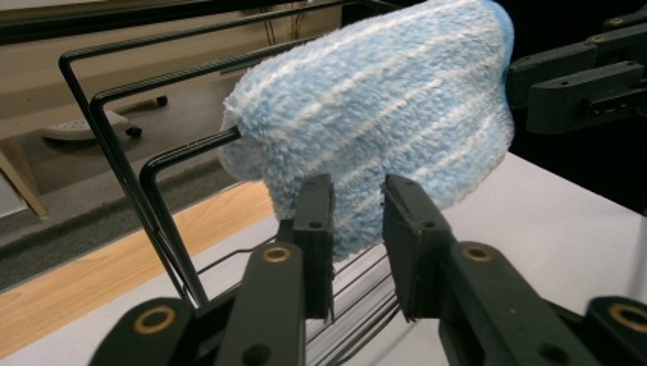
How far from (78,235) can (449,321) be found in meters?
1.42

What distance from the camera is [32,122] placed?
106.8 cm

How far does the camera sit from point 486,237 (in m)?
0.42

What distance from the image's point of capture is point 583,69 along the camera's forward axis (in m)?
0.17

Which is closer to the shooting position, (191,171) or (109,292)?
(109,292)

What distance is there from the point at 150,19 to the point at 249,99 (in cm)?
95.4

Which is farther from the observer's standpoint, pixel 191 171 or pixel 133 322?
pixel 191 171

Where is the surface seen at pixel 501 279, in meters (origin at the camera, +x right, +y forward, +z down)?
(0.033, 0.061, 0.018)

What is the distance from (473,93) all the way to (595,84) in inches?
1.94

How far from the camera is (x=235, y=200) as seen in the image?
1.578 feet

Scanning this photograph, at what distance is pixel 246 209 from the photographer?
0.47 meters

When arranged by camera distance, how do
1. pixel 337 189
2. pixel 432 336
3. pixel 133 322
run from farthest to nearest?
pixel 432 336 > pixel 337 189 > pixel 133 322

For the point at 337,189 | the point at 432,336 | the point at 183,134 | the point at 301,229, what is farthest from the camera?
the point at 183,134

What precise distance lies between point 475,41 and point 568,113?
0.174 feet

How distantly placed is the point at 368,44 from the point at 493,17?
6.7cm

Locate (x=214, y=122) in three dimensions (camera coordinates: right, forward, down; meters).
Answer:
(-0.578, 1.745, -0.319)

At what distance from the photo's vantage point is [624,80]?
140 mm

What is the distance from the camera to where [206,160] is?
151.2 cm

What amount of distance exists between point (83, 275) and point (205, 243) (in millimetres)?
136

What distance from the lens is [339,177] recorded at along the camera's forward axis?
117 millimetres

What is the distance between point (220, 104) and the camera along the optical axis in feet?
6.23

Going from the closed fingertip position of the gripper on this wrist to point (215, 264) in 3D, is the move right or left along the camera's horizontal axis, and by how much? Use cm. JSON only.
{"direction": "left", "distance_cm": 13.2}

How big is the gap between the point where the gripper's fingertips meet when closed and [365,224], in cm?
1.3

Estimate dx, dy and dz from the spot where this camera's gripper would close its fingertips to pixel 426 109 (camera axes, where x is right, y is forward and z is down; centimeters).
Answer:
(3.3, 2.5, -3.9)

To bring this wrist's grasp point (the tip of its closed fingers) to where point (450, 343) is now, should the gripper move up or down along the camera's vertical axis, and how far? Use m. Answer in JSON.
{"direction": "down", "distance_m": 0.026}

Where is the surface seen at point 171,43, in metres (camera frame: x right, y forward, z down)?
(-0.563, 1.216, -0.517)
